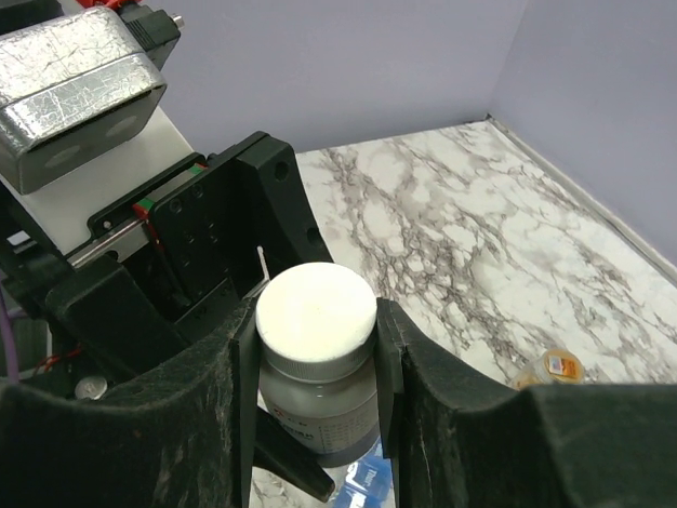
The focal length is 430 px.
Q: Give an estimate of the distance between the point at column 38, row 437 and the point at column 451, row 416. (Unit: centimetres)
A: 4.9
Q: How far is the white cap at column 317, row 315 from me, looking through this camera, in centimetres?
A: 13.4
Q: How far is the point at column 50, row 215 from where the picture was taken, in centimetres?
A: 13.2
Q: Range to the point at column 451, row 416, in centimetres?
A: 6.0
